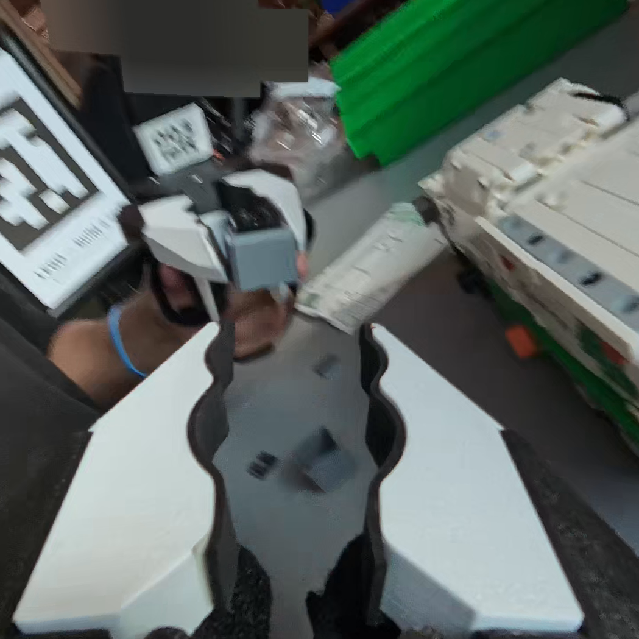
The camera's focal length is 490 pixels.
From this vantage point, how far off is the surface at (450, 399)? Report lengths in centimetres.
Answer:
Approx. 10.1 centimetres.
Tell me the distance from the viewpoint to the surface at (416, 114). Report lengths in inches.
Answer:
Approx. 22.1 inches.
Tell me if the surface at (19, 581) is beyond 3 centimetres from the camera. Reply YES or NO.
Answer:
YES.
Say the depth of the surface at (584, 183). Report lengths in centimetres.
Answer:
Approx. 17.7 centimetres.
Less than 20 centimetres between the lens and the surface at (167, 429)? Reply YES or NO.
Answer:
YES.
